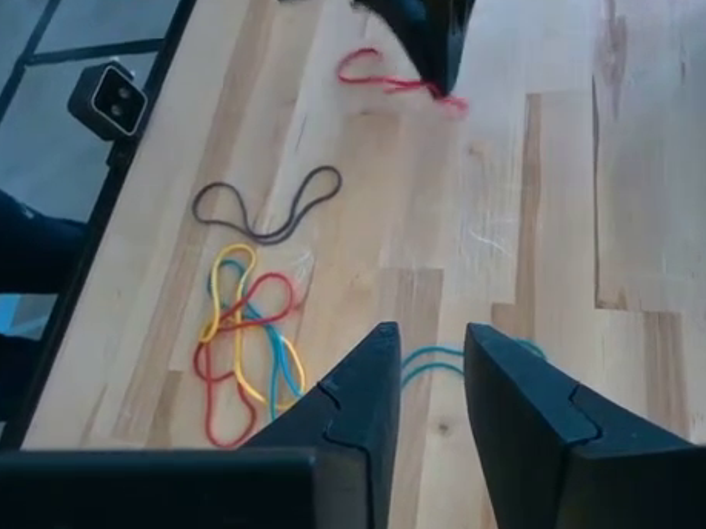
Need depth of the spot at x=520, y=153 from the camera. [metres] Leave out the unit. 0.323
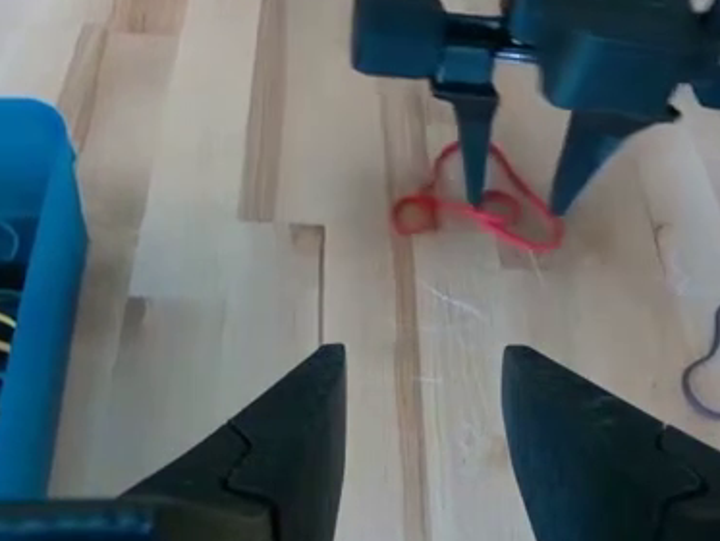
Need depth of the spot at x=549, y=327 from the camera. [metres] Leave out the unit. 0.296
